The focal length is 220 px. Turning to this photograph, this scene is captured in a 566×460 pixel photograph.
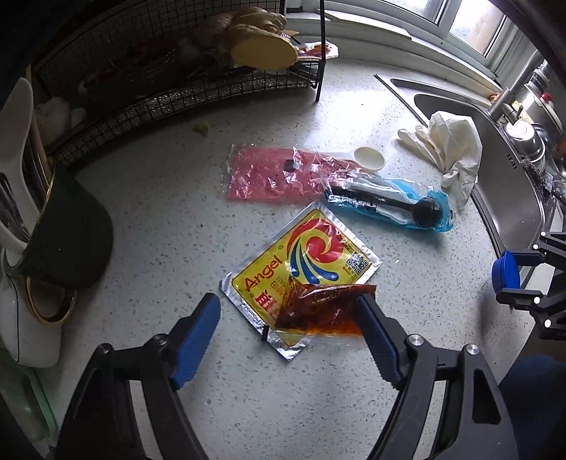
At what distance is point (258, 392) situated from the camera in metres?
0.120

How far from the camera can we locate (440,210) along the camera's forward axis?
15.3cm

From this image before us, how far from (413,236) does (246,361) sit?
16.9 cm

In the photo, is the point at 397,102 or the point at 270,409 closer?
the point at 270,409

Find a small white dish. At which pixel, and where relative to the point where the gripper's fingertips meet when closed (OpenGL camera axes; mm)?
[369, 158], offset (77, 109, -53)

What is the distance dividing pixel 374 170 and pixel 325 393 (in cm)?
18.6

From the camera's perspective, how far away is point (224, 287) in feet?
0.471

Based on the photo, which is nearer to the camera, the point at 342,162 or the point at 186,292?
the point at 186,292

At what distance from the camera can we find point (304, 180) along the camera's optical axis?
0.166m

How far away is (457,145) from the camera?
6.80 inches

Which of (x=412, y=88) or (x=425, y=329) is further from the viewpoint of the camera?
(x=412, y=88)

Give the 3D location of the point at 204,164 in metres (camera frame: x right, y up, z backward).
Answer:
(-0.075, 0.066, -0.178)

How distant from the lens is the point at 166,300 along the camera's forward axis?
136mm

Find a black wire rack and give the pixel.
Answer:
[169, 71]

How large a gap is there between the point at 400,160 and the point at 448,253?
10.9 cm

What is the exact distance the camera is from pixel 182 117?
19.9 cm

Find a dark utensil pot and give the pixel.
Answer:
(67, 233)

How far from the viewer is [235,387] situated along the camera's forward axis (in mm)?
120

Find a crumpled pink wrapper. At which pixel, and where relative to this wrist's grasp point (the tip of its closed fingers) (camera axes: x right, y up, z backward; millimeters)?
[272, 173], offset (-11, 86, -39)

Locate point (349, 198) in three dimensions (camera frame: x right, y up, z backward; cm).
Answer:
(4.9, 3.0, -16.3)

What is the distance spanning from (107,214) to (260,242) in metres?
0.148
